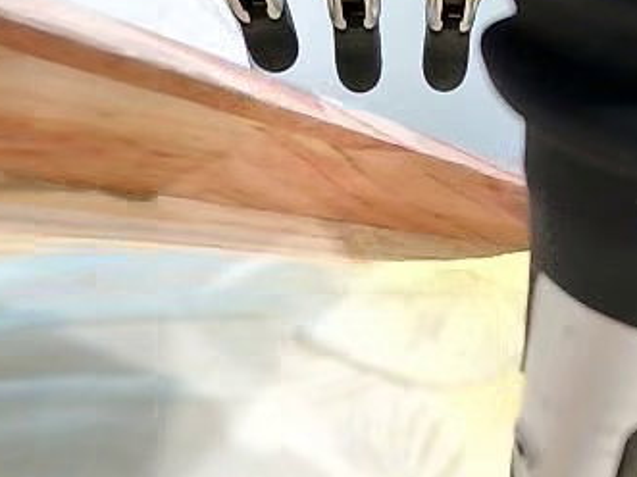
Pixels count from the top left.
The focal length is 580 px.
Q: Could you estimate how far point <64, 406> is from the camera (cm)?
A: Approximately 14.2 cm.
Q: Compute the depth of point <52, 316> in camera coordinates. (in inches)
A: Approximately 6.0 in.
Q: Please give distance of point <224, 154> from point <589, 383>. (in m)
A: Approximately 0.163 m.
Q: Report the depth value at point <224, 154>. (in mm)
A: Approximately 212 mm.
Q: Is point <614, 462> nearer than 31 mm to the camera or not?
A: No.
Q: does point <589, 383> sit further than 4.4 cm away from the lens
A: Yes.
